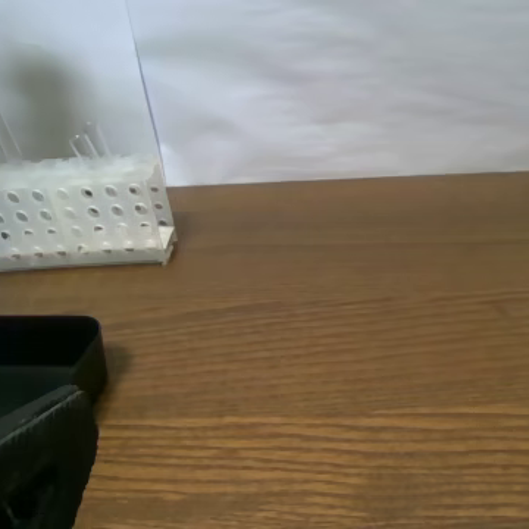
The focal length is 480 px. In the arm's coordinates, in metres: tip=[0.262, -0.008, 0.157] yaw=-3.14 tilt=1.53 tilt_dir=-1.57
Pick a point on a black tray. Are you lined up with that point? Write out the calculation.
Black tray: pixel (5, 326)
Going straight down, the gripper lands: below the image
Offset right in the image ≈ -0.241 m
Offset up in the image ≈ 0.199 m
Image right, in the arm's axes = (cos(yaw), sin(yaw)) = (cos(-3.14), sin(-3.14)) = (-1.000, -0.002)
Image up, in the arm's axes = (-sin(yaw), cos(yaw)) = (0.002, -1.000)
Move = offset right × image right + offset up × image up = -0.241 × (-1.000, -0.002) + 0.199 × (0.002, -1.000) = (0.241, -0.199) m
New position = tip + move = (0.262, -0.008) + (0.241, -0.199) = (0.503, -0.207) m
Length of the move = √(0.241² + (-0.199)²) = 0.313 m
Lined up (within 0.02 m)? 0.313 ≥ 0.02, so no
